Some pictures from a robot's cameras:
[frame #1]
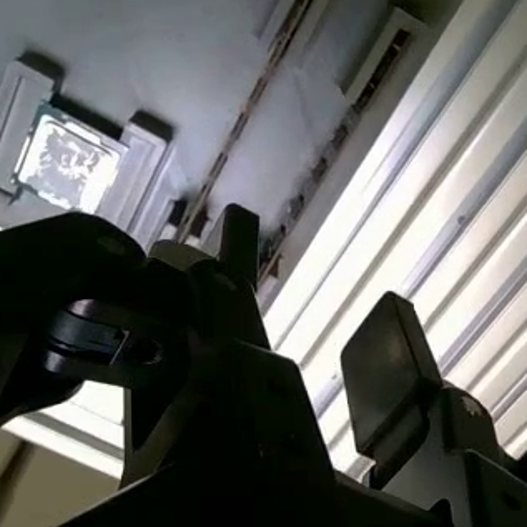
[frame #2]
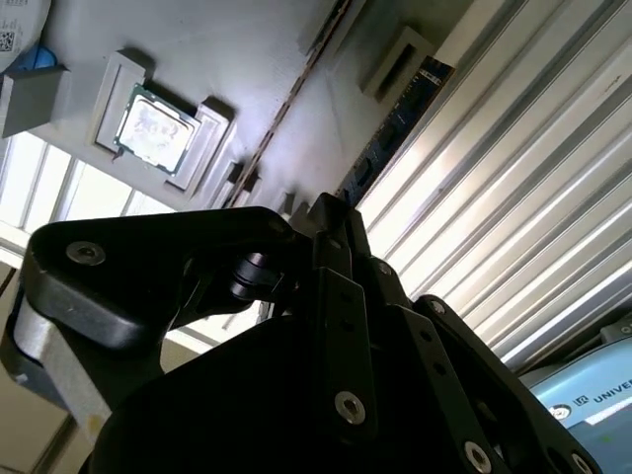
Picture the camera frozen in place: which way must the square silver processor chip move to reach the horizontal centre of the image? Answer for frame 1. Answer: right
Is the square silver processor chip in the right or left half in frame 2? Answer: left
